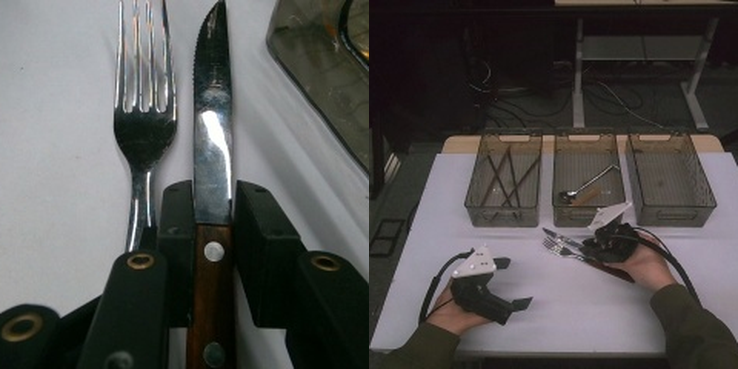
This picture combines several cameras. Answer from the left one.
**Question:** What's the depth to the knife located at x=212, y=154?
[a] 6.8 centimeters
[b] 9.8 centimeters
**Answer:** b

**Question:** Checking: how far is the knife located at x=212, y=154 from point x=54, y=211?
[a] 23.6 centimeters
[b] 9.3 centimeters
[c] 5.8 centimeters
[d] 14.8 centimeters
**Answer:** c

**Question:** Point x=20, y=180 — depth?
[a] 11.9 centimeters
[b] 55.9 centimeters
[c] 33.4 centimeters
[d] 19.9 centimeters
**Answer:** a

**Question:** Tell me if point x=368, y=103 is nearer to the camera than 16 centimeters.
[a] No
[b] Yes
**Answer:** b

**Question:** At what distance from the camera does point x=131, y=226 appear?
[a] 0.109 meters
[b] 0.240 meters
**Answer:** a

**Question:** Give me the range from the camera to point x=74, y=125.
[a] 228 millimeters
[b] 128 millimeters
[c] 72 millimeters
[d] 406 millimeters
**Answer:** b

